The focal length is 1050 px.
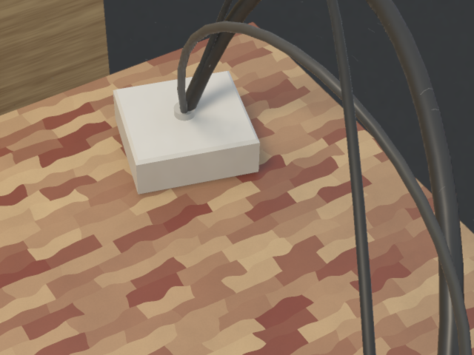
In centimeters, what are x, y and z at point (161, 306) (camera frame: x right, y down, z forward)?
(-4.3, 7.4, 60.4)

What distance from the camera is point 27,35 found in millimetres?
1066

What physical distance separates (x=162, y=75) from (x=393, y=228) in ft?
0.679

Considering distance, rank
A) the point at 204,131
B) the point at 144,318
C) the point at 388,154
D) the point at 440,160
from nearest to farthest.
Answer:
the point at 388,154 → the point at 440,160 → the point at 144,318 → the point at 204,131

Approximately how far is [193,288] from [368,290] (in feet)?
0.914

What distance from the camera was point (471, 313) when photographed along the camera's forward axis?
1.985 feet

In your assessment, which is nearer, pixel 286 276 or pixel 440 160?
pixel 440 160

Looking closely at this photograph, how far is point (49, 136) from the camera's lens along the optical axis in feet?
2.304

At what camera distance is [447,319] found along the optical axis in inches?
16.76

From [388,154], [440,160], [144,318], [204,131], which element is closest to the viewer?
[388,154]

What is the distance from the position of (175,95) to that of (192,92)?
0.026 m

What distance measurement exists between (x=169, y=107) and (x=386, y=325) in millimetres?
200

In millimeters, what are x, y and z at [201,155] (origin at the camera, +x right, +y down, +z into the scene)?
(-22, -14, 655)

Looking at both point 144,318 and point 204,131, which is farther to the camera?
point 204,131

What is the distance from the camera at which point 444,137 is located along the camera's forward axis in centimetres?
46.1

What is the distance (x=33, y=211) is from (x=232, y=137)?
5.19 inches

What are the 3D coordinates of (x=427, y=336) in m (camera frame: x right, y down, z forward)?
(0.107, 0.090, 0.593)

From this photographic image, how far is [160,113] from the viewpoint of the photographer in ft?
2.218

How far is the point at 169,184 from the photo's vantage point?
665 mm

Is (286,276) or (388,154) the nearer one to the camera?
(388,154)

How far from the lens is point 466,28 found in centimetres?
220.4

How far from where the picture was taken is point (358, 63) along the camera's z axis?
2.115 metres
